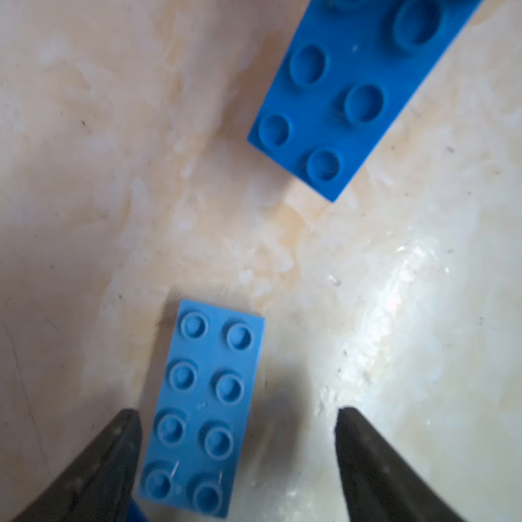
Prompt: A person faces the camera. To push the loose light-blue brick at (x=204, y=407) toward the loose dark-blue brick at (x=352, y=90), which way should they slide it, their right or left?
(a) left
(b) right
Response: (a) left

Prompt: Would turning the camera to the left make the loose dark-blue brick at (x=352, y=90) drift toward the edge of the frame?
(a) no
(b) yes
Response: (b) yes

